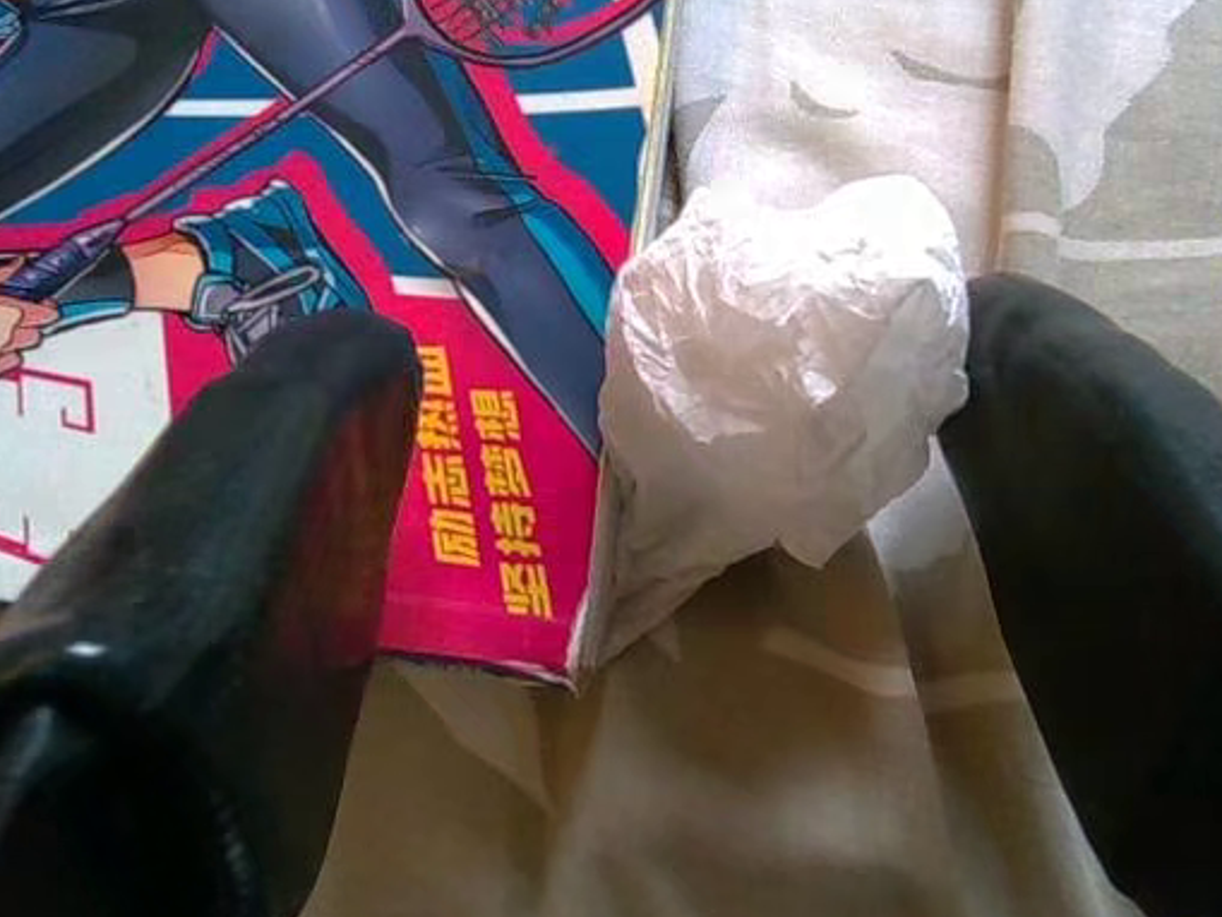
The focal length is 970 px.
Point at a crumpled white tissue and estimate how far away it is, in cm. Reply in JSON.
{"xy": [788, 368], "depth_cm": 8.6}
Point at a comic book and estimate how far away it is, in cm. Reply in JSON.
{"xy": [286, 188], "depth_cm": 13.2}
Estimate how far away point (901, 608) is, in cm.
11.4
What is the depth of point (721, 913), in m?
0.115
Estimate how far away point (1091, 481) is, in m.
0.071
